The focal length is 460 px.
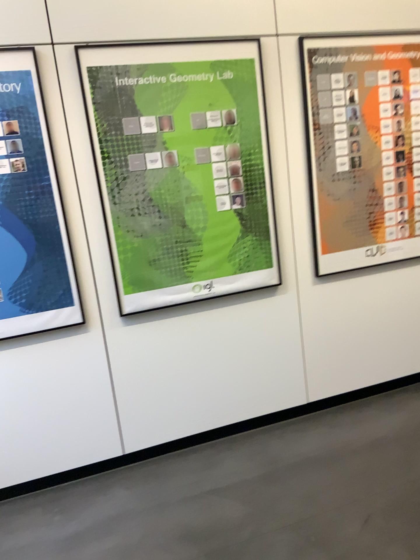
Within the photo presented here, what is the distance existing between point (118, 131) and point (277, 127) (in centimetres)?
84

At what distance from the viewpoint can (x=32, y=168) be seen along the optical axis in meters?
2.14

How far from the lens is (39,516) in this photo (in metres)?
2.19

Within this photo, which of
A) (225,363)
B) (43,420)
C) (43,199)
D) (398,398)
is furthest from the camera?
(398,398)

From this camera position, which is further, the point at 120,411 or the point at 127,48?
the point at 120,411

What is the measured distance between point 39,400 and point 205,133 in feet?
5.21

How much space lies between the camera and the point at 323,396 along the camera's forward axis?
286cm

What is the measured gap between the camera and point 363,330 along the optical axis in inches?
113

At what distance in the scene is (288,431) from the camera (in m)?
2.65

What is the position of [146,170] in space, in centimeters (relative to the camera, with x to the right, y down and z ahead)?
(-31, -51, 230)

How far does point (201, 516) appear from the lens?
2.07m

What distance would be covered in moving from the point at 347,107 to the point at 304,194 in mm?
529

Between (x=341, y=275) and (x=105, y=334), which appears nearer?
(x=105, y=334)

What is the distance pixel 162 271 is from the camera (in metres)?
2.41

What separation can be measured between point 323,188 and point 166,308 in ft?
3.62

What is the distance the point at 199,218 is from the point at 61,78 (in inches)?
36.1

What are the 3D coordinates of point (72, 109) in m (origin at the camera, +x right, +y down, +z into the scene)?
(-0.64, -0.77, 2.17)

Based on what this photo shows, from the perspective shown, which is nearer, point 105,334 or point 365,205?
point 105,334

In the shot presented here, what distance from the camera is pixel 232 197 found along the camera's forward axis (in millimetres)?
2443

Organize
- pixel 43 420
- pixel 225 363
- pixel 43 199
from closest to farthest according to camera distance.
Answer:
1. pixel 43 199
2. pixel 43 420
3. pixel 225 363

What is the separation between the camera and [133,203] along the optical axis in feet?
7.56

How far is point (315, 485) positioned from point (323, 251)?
123cm

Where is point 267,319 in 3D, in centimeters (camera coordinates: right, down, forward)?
(33, 26, 265)
